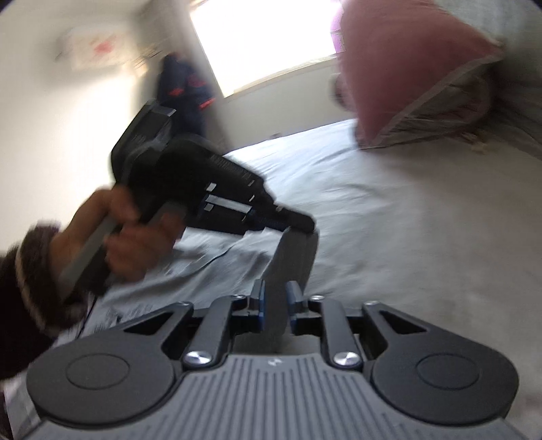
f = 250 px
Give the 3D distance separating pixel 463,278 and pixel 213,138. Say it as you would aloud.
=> Two hundred sixty-eight centimetres.
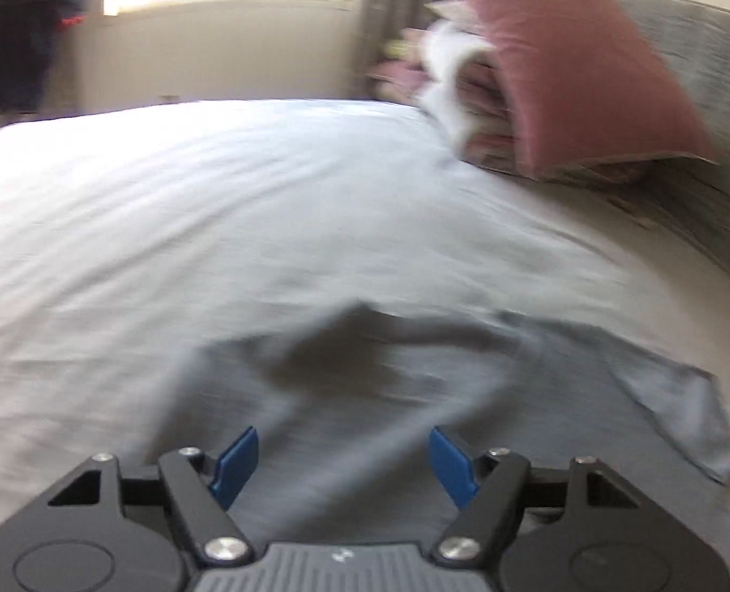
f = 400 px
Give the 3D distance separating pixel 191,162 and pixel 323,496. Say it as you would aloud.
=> Fifty-eight centimetres.
